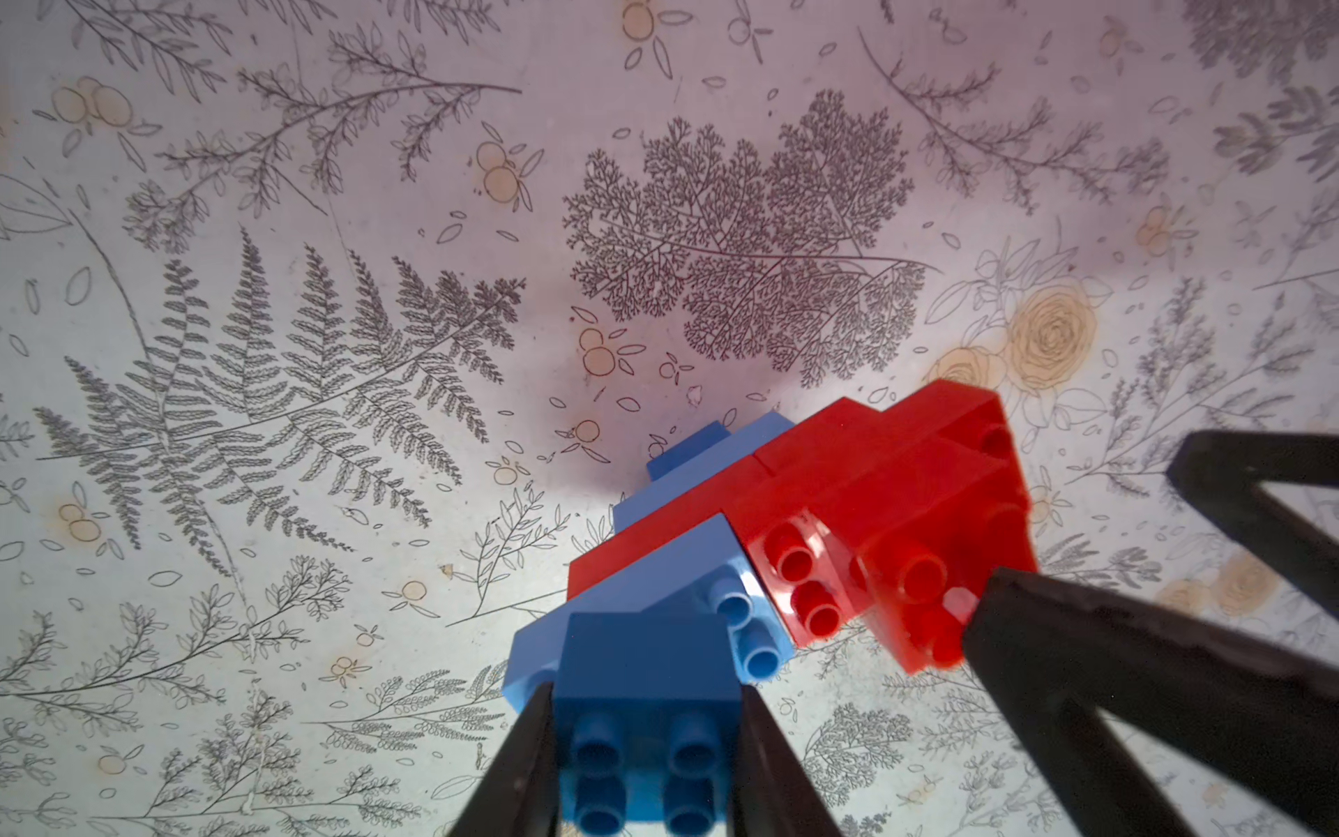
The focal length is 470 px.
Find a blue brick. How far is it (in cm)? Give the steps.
Location: (648, 687)
Endpoints: (554, 723), (738, 725)
Apparent size = sqrt((738 - 554)^2 + (725 - 723)^2) = 184 px
Actual size ≈ 3.0 cm
Depth = focal length * actual size / apparent size = 470 * 3.0 / 184 = 7.7 cm
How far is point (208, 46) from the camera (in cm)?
12.1
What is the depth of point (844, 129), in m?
0.145
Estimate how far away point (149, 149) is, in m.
0.125
